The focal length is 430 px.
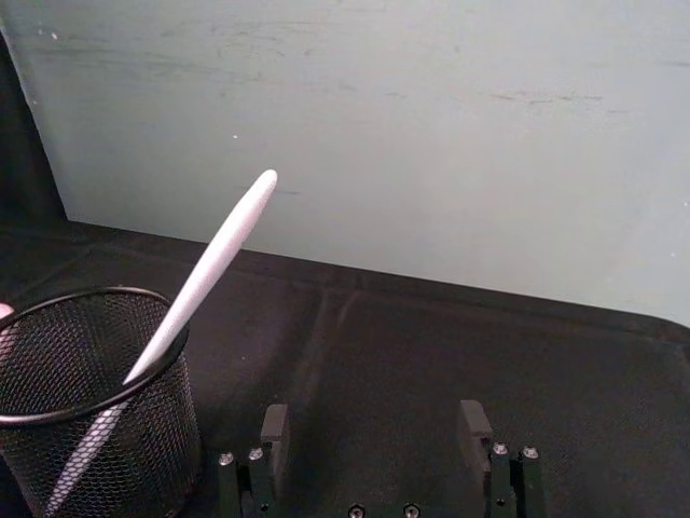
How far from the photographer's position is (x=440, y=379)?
12.72 inches

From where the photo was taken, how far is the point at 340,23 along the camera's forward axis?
61.3 centimetres

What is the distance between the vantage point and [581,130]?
1.997ft

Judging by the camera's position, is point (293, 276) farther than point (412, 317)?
Yes

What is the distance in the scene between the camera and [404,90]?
0.638 meters

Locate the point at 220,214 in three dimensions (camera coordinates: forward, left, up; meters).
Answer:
(0.823, 0.240, 0.088)

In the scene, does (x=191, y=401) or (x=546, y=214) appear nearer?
(x=191, y=401)

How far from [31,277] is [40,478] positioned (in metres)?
0.299

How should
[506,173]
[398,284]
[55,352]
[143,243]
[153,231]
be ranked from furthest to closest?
[153,231], [506,173], [143,243], [398,284], [55,352]

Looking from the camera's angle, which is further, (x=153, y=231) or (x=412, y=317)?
(x=153, y=231)

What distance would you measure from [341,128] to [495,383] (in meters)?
0.493

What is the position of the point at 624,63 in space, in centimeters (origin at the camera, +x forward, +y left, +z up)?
(55.9, -37.3, 26.1)

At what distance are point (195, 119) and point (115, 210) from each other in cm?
29.5

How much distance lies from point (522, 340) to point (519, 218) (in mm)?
385

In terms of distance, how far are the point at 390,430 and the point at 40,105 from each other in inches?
35.29

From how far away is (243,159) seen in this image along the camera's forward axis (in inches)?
29.70

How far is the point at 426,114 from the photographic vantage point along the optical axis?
0.648 m

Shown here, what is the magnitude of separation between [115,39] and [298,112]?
1.090 ft

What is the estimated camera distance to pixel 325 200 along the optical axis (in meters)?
0.757

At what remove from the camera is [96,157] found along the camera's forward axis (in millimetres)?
825

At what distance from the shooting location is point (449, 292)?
0.412 m

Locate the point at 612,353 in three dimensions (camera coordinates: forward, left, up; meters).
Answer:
(0.350, -0.223, -0.078)

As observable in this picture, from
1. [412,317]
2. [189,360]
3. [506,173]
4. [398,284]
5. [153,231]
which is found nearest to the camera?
[189,360]
